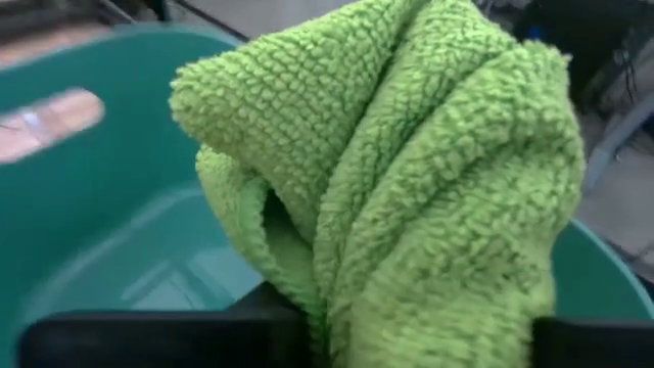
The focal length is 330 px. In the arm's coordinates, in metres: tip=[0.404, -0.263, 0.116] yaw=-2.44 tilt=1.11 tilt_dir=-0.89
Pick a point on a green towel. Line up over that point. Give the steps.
Green towel: pixel (382, 123)
Going straight down, the gripper lands at: (361, 241)
Gap right in the image ≈ -0.003 m
Gap up in the image ≈ -0.008 m (measured in the arm's xy plane; from this camera angle, the point appears above the landing spot)
Image right, in the arm's axes = (cos(yaw), sin(yaw)) = (cos(-2.44), sin(-2.44)) = (-0.764, -0.645)
Image up, in the arm's axes = (-sin(yaw), cos(yaw)) = (0.645, -0.764)
Move = gap right × image right + gap up × image up = -0.003 × (-0.764, -0.645) + (-0.008) × (0.645, -0.764) = (-0.003, 0.008) m
Goal = tip + move = (0.404, -0.263) + (-0.003, 0.008) = (0.401, -0.255) m
Distance to move = √((-0.003)² + 0.008²) = 0.009 m
Lined up before moving (within 0.02 m)? 0.009 < 0.02, so yes
